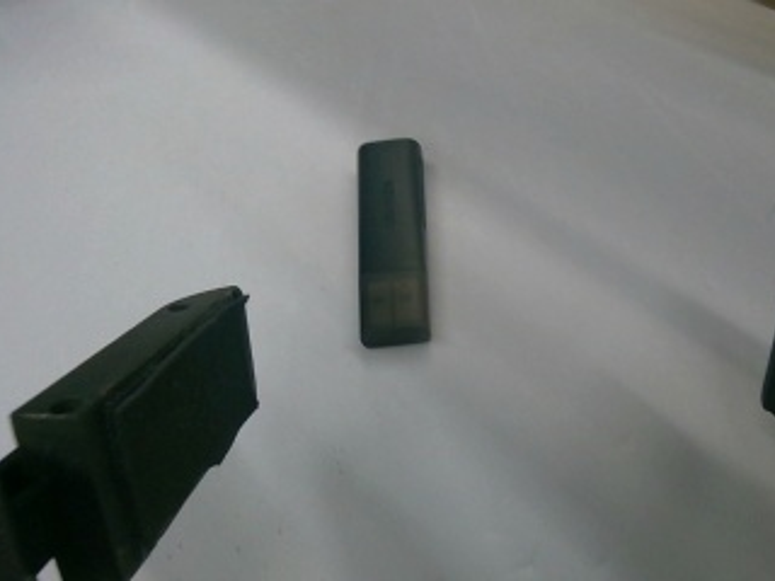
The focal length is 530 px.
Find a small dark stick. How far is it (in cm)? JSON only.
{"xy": [393, 238], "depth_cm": 13.0}
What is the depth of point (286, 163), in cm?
15.9
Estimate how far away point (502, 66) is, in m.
0.18
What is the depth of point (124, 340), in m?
0.07
